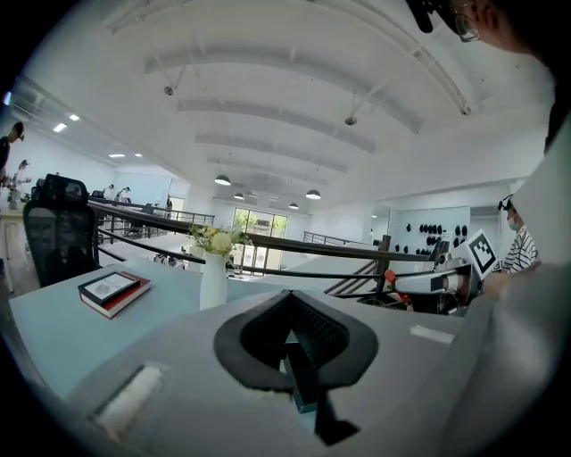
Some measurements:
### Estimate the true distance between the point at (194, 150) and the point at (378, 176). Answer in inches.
~256.0in

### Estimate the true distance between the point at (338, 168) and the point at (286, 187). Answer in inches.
~108.1in

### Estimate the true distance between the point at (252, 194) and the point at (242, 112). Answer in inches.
~150.4in

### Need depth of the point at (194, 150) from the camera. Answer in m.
~3.968m

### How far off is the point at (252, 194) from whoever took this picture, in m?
~6.198m

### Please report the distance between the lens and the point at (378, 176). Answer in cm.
~382.9cm

